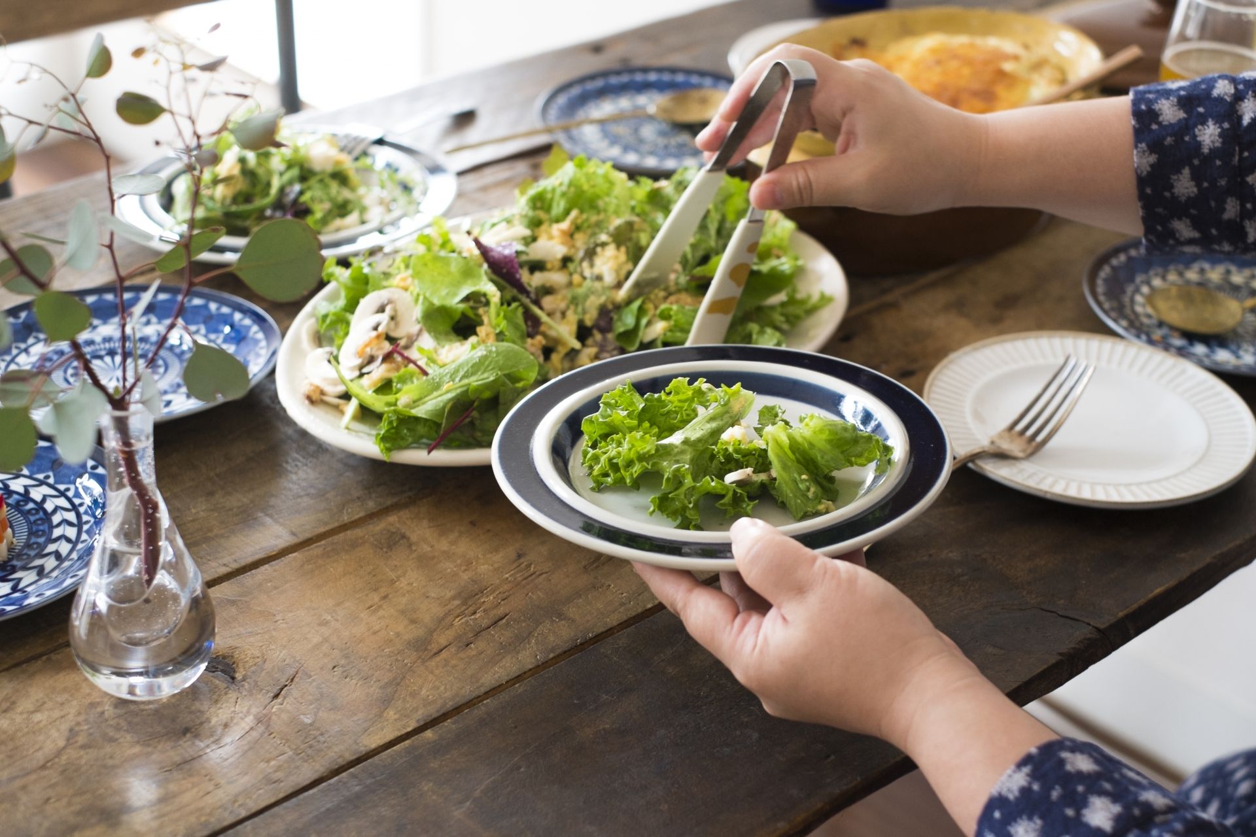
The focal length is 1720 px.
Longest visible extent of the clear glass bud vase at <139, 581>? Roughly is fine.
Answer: About 13 centimetres.
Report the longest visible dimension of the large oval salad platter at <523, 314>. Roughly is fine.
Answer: About 31 centimetres.
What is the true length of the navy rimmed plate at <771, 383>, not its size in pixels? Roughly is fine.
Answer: About 22 centimetres.
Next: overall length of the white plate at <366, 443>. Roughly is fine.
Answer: About 32 centimetres.
